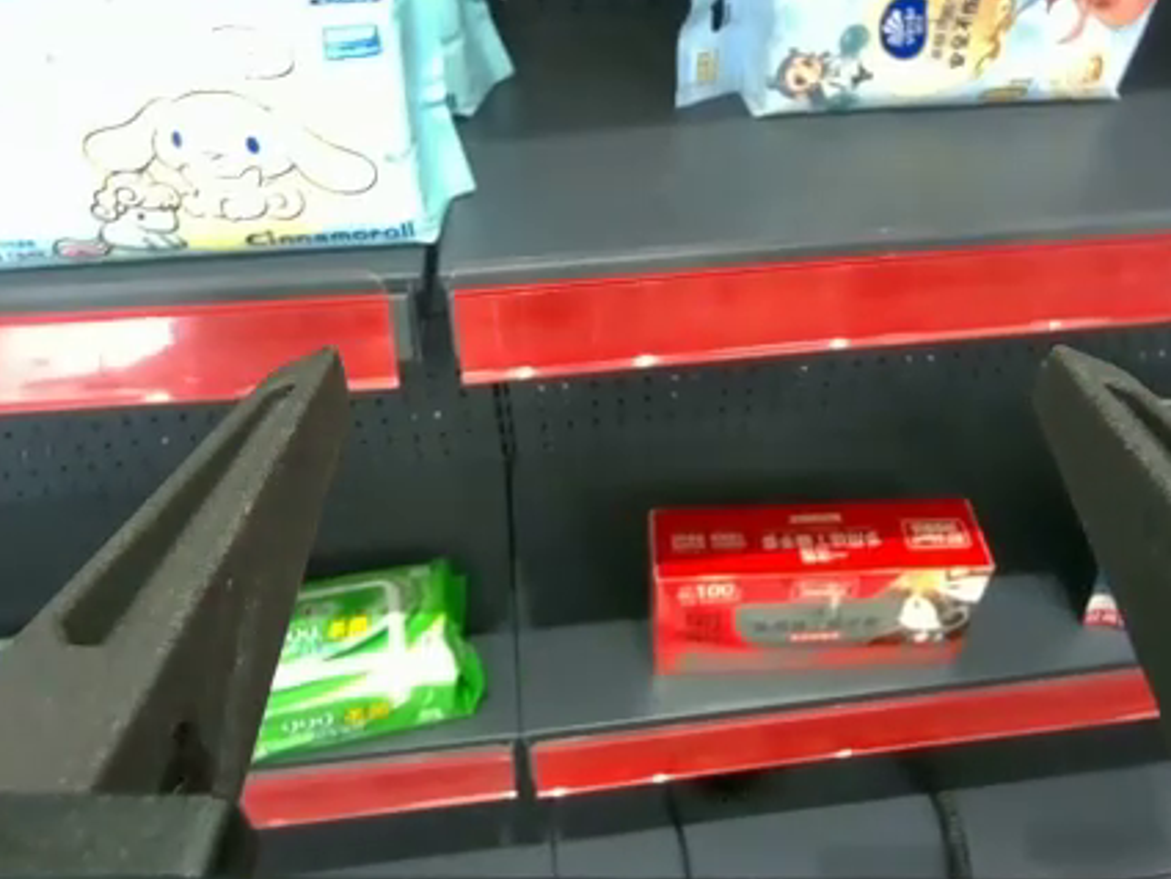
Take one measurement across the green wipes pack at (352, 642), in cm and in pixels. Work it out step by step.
Actual size ≈ 11.7 cm
Edge pixels: (338, 579), (372, 733)
Apparent size = √((372 - 338)² + (733 - 579)²) = 158 px
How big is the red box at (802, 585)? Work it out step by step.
Actual size ≈ 23.6 cm
Edge pixels: (655, 591), (988, 579)
Apparent size = √((988 - 655)² + (591 - 579)²) = 333 px
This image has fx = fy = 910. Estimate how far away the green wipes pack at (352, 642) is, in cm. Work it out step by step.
Depth = focal length × actual size / apparent size = 910 × 11.7 / 158 = 67.4 cm
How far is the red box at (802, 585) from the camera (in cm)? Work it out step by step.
Depth = focal length × actual size / apparent size = 910 × 23.6 / 333 = 64.5 cm
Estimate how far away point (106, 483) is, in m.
0.841
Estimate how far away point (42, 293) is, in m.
0.379
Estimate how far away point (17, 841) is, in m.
0.061
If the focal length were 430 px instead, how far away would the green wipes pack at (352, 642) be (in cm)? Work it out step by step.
Depth = focal length × actual size / apparent size = 430 × 11.7 / 158 = 31.8 cm
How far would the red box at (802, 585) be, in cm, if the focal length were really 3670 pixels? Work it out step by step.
Depth = focal length × actual size / apparent size = 3670 × 23.6 / 333 = 260.1 cm
